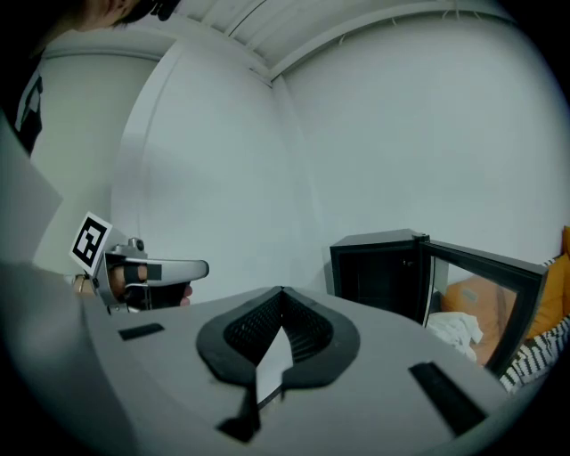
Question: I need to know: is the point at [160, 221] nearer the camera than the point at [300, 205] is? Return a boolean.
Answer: True

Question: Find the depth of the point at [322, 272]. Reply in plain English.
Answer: The picture puts the point at [322, 272] at a depth of 0.901 m.

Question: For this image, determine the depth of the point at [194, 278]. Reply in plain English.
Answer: The distance between the lens and the point at [194, 278] is 0.139 m.

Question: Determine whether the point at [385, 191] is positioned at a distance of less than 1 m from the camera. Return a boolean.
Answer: True

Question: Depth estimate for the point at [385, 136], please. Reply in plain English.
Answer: The distance from the camera to the point at [385, 136] is 0.625 m.

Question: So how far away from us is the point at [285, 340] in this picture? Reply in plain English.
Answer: The depth of the point at [285, 340] is 0.718 m.

